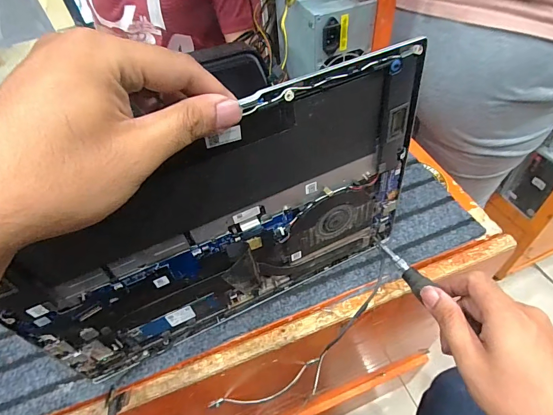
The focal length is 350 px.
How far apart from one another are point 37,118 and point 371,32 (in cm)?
43.8

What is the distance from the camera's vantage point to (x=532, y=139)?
22.19 inches

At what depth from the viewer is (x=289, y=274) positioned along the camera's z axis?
343mm

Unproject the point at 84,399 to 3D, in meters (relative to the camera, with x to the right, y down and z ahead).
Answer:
(-0.172, 0.173, 0.312)

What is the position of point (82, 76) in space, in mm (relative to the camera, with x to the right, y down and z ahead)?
(-75, -50, 134)

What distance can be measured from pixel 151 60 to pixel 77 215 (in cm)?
7.4

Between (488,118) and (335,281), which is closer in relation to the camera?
(335,281)

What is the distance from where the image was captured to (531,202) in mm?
884

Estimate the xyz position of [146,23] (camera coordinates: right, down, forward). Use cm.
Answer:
(-26.0, -36.6, 69.4)

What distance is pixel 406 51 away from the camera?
22.6 centimetres

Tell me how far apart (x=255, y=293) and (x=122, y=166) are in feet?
0.732

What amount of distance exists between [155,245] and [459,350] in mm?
236

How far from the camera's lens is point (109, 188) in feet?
0.480

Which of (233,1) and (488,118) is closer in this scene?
(488,118)

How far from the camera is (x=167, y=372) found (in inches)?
12.80

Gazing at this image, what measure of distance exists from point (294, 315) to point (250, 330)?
45 millimetres

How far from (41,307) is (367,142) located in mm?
261

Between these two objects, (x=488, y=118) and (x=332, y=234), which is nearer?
(x=332, y=234)

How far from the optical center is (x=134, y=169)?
0.500 feet

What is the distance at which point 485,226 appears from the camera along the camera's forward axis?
1.291 ft

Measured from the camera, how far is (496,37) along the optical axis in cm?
43.6

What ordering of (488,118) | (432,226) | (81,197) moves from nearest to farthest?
(81,197)
(432,226)
(488,118)

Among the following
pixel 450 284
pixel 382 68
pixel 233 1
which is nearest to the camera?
pixel 382 68
